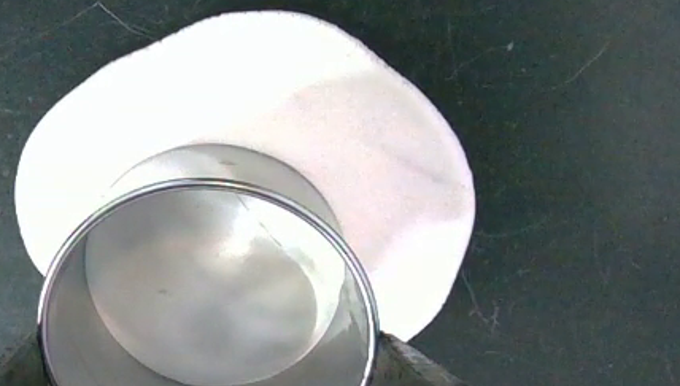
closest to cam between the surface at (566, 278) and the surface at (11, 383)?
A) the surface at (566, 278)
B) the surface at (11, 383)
B) the surface at (11, 383)
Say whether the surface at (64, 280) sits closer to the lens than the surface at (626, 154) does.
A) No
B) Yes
B) Yes
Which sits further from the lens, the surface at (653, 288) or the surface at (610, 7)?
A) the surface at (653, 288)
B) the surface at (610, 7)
A) the surface at (653, 288)
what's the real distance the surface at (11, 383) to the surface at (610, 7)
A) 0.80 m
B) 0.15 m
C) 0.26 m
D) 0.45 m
B) 0.15 m
